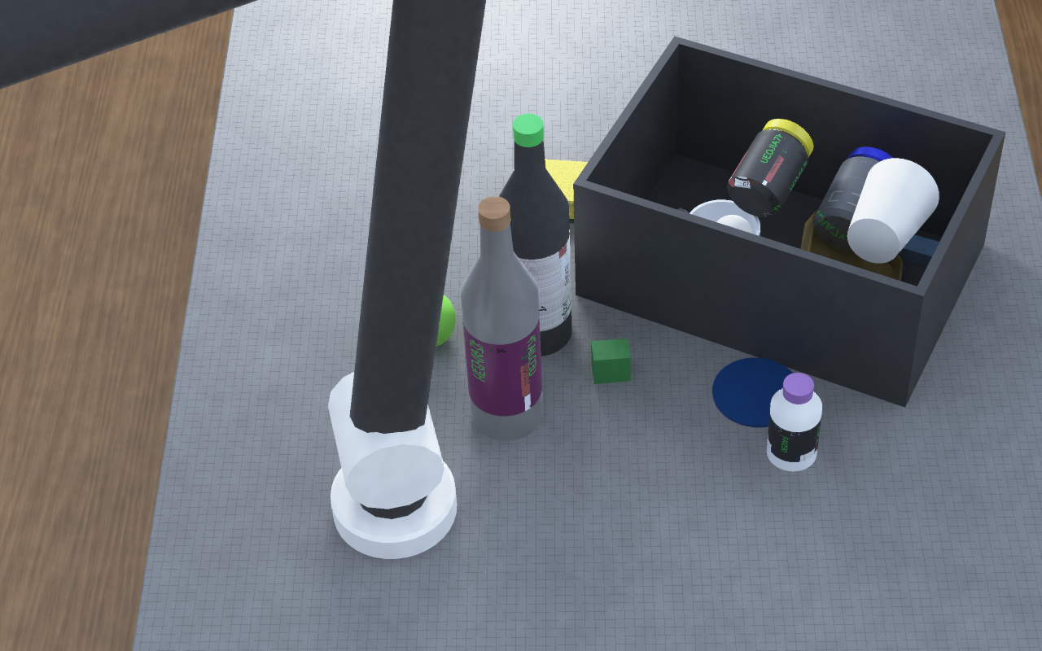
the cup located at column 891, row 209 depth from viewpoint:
6.7 ft
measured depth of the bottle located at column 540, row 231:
6.7 ft
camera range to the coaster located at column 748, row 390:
7.0 ft
